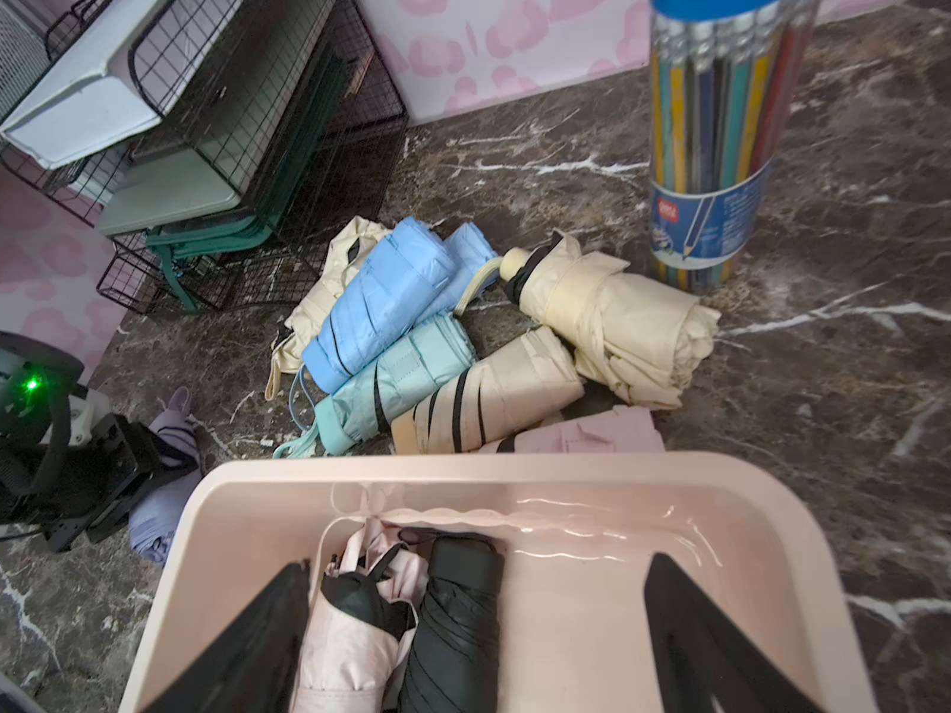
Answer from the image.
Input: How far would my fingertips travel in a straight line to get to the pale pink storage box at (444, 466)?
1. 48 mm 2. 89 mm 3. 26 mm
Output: 2
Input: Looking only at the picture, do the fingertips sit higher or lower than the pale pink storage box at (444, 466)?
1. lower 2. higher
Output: 1
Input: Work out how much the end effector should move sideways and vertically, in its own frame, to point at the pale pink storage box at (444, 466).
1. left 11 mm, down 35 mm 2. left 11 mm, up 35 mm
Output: 1
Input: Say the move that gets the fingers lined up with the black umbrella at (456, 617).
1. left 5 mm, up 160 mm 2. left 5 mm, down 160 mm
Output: 2
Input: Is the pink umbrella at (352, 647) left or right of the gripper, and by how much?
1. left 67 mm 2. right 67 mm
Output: 1
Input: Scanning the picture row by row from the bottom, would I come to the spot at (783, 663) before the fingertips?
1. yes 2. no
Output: 1
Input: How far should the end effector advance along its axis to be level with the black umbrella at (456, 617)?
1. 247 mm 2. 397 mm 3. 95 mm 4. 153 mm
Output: 3
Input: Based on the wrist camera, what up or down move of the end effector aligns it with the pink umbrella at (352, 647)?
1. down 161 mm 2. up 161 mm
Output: 1
